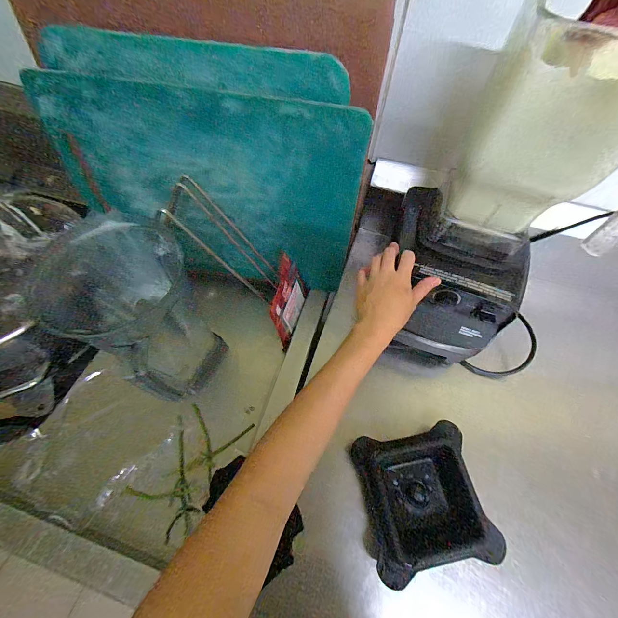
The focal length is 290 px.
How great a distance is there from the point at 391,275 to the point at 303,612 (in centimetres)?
40.7

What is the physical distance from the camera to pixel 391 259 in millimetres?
358

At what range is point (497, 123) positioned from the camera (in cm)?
24.5

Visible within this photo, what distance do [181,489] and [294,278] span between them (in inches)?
14.18

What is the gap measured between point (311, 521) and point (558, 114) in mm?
502

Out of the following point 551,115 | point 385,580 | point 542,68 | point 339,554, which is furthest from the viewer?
point 339,554

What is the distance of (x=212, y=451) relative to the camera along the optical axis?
1.467 ft

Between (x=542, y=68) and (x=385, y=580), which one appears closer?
(x=542, y=68)

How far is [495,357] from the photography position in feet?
1.767

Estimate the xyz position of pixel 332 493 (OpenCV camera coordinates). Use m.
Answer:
(0.033, 0.253, 0.404)

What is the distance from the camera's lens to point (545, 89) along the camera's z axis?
0.213 m

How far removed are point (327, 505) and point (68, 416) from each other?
1.295 ft

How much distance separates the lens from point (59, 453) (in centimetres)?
42.4

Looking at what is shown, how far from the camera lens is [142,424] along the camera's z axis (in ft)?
1.669

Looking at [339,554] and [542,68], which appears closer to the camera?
[542,68]

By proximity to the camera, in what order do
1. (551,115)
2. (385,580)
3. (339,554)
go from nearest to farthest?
1. (551,115)
2. (385,580)
3. (339,554)

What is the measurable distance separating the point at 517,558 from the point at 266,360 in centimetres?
47.2

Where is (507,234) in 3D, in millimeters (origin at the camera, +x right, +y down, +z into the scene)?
(238, -90, 344)

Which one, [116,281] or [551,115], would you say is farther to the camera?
[116,281]

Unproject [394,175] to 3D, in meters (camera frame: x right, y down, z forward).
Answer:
(0.155, -0.244, 0.519)

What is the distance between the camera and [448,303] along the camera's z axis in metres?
0.395

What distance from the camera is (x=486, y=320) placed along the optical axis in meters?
0.388

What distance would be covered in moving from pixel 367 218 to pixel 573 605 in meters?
0.629
